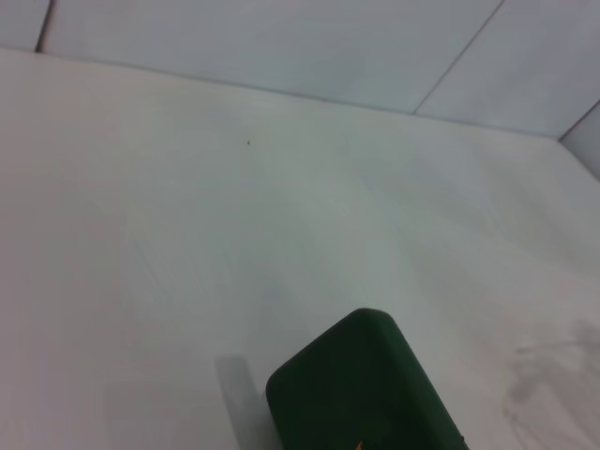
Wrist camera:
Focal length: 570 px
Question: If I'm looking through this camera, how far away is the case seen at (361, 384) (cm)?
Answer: 21.2 cm

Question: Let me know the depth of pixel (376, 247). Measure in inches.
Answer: 16.0 in

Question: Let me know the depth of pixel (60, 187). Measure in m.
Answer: 0.291 m

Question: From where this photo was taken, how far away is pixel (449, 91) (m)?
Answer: 0.608 m

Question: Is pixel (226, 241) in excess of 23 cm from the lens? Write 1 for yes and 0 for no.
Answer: 1

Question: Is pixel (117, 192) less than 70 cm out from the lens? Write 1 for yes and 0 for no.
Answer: 1

